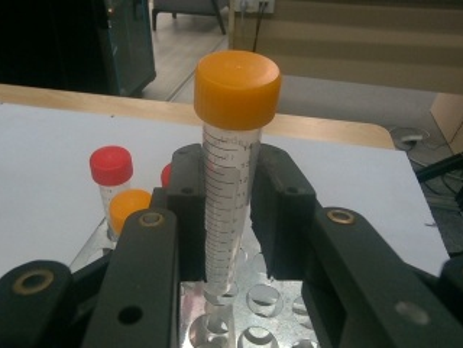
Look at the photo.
the red cap at (110, 158), width
In millimeters, please. Answer: 20
I'd like to know which is nearer the camera: the red cap at (110, 158) or the orange cap at (238, 80). Answer: orange cap
